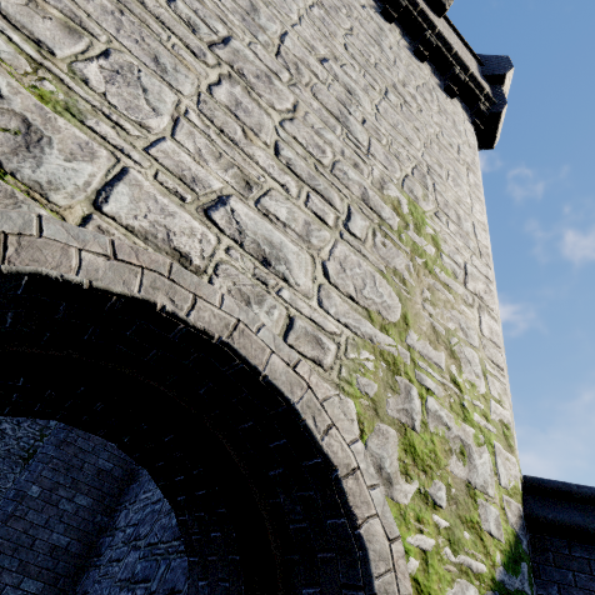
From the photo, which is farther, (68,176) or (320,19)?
(320,19)

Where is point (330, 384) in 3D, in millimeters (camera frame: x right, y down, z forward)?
(217, 565, 2529)

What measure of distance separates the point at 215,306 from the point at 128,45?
2076 mm

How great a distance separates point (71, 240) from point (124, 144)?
913 mm

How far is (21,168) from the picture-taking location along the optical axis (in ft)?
6.39

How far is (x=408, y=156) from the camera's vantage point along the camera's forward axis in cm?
552

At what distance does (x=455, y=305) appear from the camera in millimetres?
4273

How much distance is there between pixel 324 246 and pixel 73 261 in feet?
6.30

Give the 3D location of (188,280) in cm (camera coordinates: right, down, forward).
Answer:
(-56, -8, 207)

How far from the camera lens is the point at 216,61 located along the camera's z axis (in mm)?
3539

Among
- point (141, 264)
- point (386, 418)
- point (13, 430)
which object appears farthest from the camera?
point (13, 430)

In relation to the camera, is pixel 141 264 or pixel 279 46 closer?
pixel 141 264

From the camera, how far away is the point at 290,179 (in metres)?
3.39

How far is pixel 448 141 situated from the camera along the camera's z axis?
7226 millimetres

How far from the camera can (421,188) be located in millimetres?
5291

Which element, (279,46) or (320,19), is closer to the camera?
(279,46)

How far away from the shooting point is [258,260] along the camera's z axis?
2666 millimetres

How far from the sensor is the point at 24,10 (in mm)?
2447

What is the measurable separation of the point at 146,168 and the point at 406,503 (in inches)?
103

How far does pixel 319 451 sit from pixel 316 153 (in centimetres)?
284

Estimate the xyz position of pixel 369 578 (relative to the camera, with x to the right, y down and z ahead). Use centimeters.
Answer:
(36, 140, 189)

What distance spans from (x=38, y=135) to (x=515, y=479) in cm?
422

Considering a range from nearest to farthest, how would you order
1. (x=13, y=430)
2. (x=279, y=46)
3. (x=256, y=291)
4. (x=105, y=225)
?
(x=105, y=225) → (x=256, y=291) → (x=279, y=46) → (x=13, y=430)
